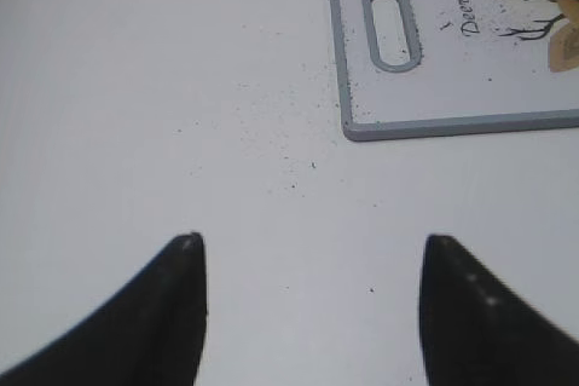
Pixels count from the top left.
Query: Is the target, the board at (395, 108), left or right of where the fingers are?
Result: right
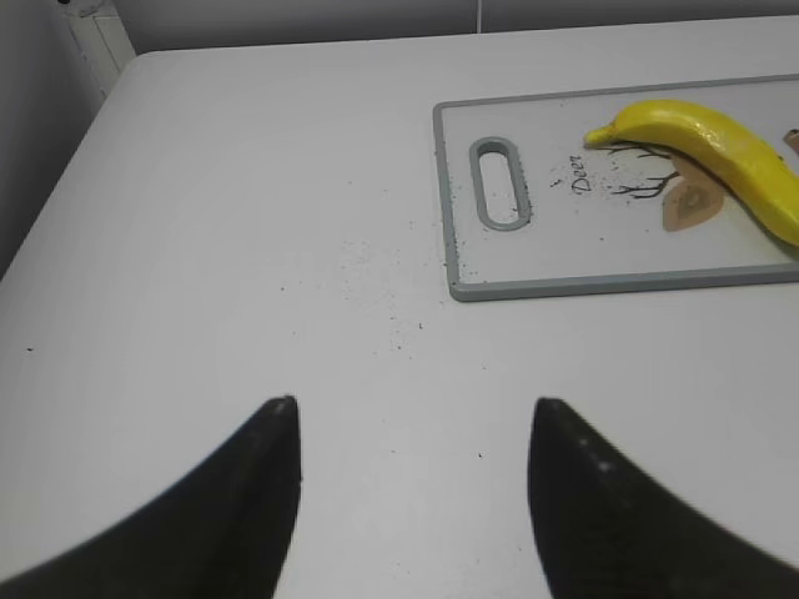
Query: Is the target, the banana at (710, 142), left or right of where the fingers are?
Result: right
